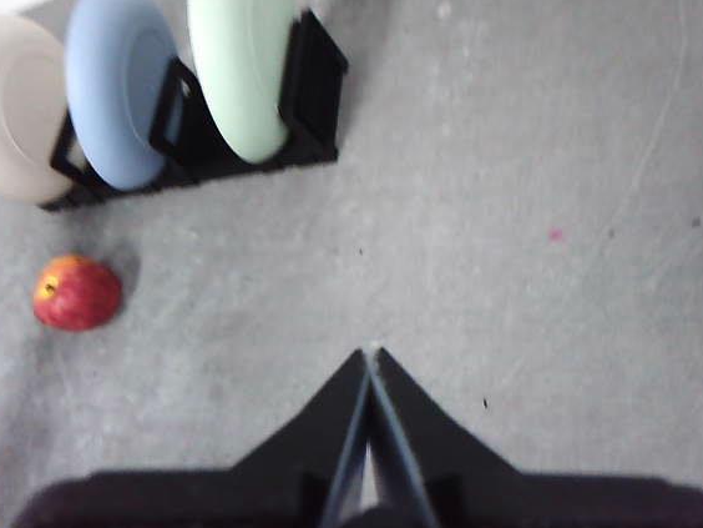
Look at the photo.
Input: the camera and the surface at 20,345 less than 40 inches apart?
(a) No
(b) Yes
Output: (b)
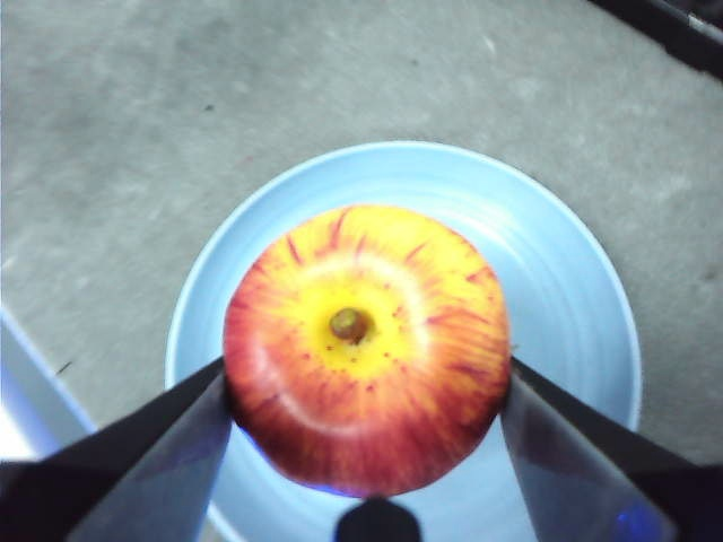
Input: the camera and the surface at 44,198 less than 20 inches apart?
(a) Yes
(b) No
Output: (a)
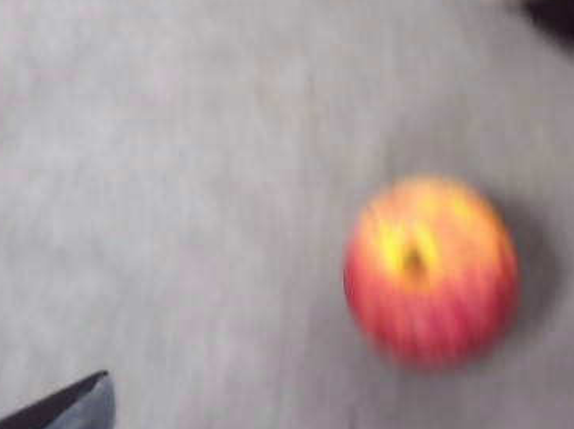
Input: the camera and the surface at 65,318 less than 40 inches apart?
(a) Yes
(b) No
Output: (a)
